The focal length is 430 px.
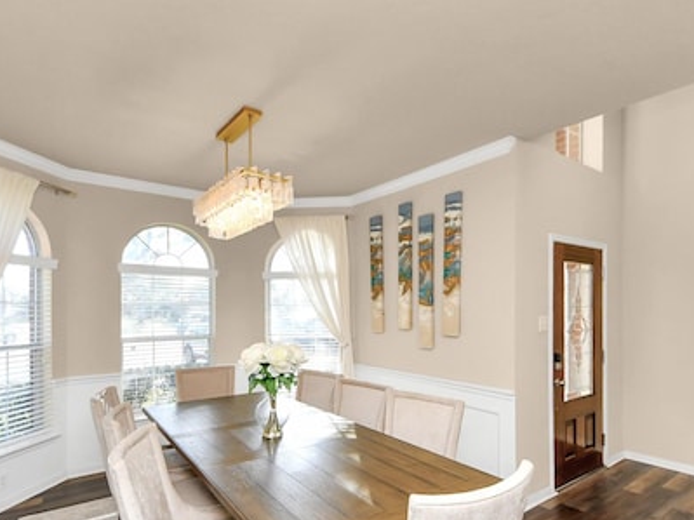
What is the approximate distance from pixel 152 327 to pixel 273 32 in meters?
3.25

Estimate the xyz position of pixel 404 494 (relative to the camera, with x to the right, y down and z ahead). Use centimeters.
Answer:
(23, 91, 158)

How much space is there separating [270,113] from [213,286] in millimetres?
2338

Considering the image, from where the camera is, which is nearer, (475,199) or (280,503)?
(280,503)

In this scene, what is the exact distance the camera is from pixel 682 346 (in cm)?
362

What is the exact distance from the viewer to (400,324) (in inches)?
159

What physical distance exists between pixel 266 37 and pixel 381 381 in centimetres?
326

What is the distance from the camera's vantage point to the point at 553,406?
128 inches

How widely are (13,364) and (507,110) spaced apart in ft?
13.3

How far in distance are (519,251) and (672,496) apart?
2251mm

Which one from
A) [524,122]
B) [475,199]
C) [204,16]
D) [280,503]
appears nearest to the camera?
[280,503]

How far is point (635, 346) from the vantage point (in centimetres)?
392

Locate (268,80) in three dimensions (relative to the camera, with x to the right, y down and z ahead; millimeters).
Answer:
(-403, -937, 2423)

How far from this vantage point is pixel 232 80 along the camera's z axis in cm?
243

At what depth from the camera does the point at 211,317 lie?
4.58 meters

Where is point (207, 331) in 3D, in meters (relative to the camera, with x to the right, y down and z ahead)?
(-1.44, 0.77, 4.56)

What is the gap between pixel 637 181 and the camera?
4.04m

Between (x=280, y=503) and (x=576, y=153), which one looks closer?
(x=280, y=503)

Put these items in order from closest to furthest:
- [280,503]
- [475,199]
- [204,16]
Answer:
[280,503] → [204,16] → [475,199]

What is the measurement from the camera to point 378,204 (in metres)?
4.50

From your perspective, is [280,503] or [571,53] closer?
[280,503]

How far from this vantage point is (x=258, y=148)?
3473 millimetres

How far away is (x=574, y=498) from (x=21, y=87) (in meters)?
4.52
